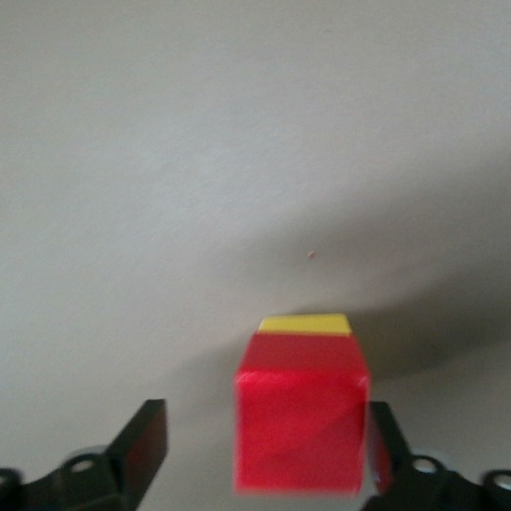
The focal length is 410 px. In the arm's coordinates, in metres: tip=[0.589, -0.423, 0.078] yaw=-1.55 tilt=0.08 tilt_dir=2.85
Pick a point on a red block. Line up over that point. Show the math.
Red block: pixel (302, 385)
Where the gripper would land: (267, 416)
Offset right in the picture: about 0.014 m
Offset up in the picture: about 0.016 m
Picture right, in the arm's axes = (cos(yaw), sin(yaw)) = (cos(-1.55), sin(-1.55)) = (0.021, -1.000)
Picture up, in the arm's axes = (-sin(yaw), cos(yaw)) = (1.000, 0.021)
Move = offset right * picture right + offset up * picture up = 0.014 * (0.021, -1.000) + 0.016 * (1.000, 0.021) = (0.016, -0.014) m
Goal = tip + move = (0.589, -0.423) + (0.016, -0.014) = (0.605, -0.437) m
Length of the move = sqrt(0.016^2 + (-0.014)^2) = 0.021 m
Lined up before the move (within 0.02 m)? 0.021 >= 0.02, so no
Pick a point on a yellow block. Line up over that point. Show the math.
Yellow block: pixel (314, 324)
Where the gripper would land: (267, 416)
Offset right in the picture: about 0.021 m
Offset up in the picture: about 0.015 m
Picture right, in the arm's axes = (cos(yaw), sin(yaw)) = (cos(-1.55), sin(-1.55)) = (0.021, -1.000)
Picture up, in the arm's axes = (-sin(yaw), cos(yaw)) = (1.000, 0.021)
Move = offset right * picture right + offset up * picture up = 0.021 * (0.021, -1.000) + 0.015 * (1.000, 0.021) = (0.015, -0.021) m
Goal = tip + move = (0.589, -0.423) + (0.015, -0.021) = (0.604, -0.444) m
Length of the move = sqrt(0.015^2 + (-0.021)^2) = 0.026 m
Lined up before the move (within 0.02 m)? 0.026 >= 0.02, so no
